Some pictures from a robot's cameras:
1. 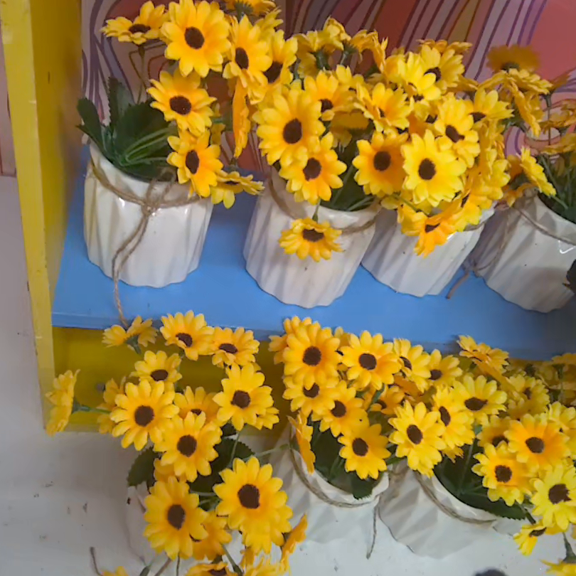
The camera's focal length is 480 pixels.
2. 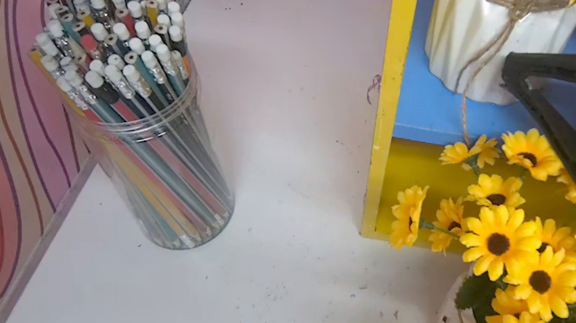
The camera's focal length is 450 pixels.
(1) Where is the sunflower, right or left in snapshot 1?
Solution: left
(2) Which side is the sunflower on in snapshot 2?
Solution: right
